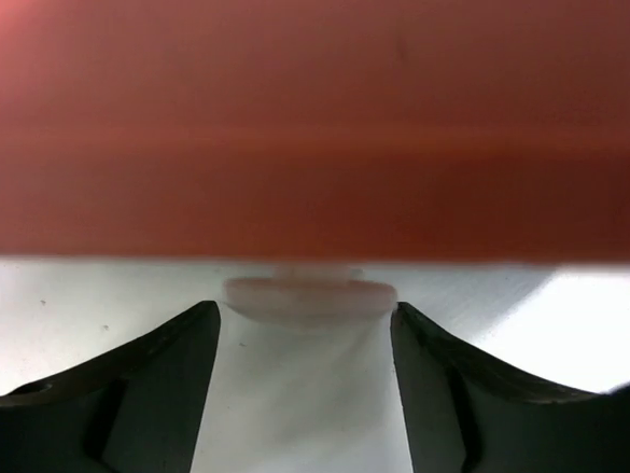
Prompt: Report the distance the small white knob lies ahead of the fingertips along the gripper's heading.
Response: 1.2 centimetres.

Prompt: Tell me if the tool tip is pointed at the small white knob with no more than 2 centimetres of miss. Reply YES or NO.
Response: YES.

